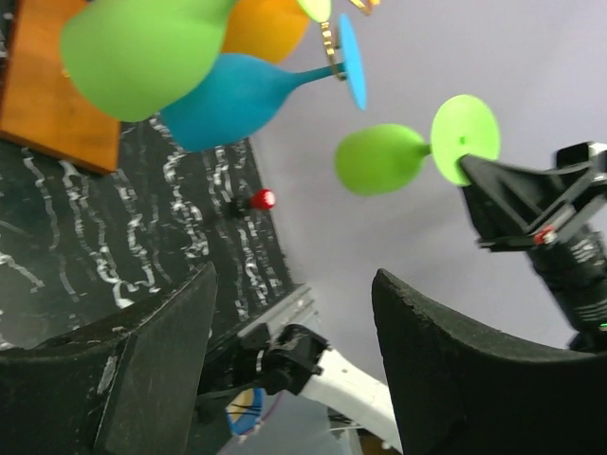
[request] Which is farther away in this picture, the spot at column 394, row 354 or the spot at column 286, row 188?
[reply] The spot at column 286, row 188.
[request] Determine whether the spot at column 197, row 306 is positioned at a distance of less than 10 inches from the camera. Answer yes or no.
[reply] Yes.
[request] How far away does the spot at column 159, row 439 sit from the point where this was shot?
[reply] Approx. 4 inches.
